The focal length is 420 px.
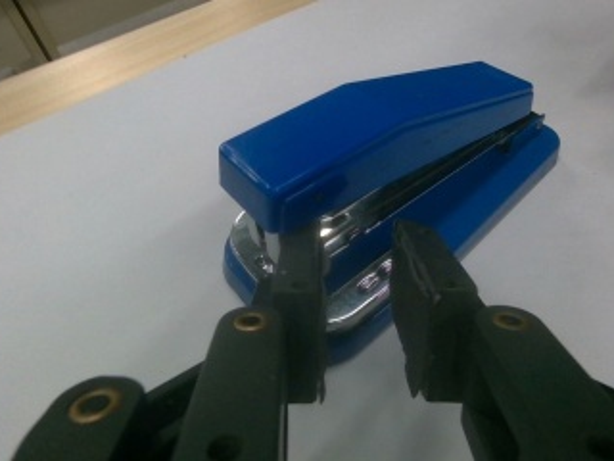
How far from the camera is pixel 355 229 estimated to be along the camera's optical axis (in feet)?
0.387

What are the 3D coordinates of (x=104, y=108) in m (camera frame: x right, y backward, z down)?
(-0.100, -0.208, -0.060)

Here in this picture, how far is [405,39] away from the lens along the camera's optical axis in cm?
23.2

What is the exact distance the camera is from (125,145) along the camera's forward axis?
18.9 centimetres

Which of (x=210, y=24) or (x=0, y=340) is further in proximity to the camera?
(x=210, y=24)

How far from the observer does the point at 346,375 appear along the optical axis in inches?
4.65

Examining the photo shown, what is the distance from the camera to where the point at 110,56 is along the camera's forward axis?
285mm

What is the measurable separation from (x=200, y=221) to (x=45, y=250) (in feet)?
0.187

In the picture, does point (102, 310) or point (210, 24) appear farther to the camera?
point (210, 24)

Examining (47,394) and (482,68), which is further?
(482,68)

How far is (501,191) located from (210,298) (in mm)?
107

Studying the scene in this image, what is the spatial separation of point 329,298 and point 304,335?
4.4 cm

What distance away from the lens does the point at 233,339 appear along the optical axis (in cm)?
6.5

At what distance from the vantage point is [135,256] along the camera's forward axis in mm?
150

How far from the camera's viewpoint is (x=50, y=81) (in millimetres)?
270

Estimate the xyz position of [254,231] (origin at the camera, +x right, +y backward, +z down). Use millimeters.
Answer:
(-16, -128, 0)

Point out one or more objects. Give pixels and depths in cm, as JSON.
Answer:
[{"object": "stapler", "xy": [380, 145], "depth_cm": 10.0}]

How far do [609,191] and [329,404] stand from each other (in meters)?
0.131
